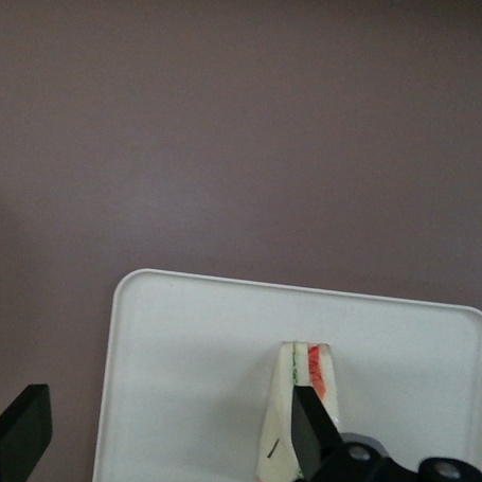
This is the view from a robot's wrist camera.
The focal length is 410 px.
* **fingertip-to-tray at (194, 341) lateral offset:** 0.1 in right
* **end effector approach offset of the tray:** 9.6 in
